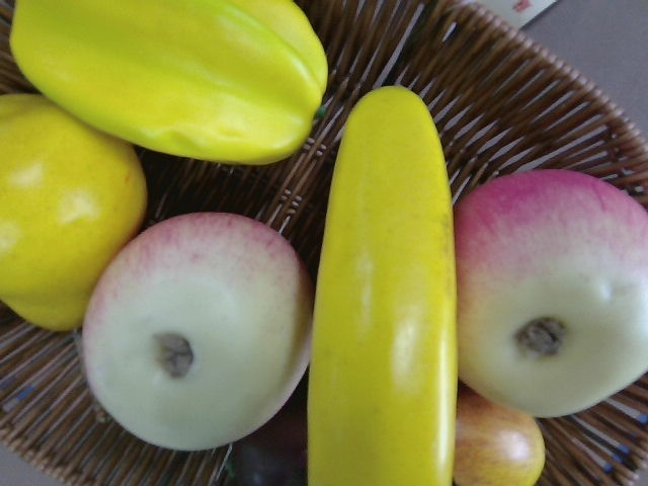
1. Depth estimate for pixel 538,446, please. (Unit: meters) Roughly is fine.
The camera is 0.18 m from pixel 538,446.
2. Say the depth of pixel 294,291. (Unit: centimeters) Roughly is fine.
Looks like 15 cm.
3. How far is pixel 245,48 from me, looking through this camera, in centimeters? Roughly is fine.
It's roughly 14 cm from the lens.
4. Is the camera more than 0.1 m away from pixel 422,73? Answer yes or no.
yes
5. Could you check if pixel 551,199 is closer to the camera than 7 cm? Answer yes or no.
no
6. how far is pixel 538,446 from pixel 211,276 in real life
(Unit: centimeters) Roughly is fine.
roughly 14 cm
